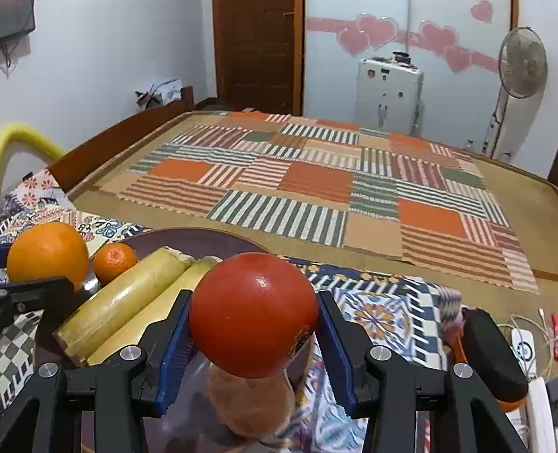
pixel of the tomato: (254, 313)
farther from lens, the spot at (306, 367) or the spot at (362, 285): spot at (362, 285)
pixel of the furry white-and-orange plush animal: No furry white-and-orange plush animal visible
can see the wooden bed: Yes
wooden door position in the image: (257, 13)
depth at the spot at (142, 394) (metres): 0.058
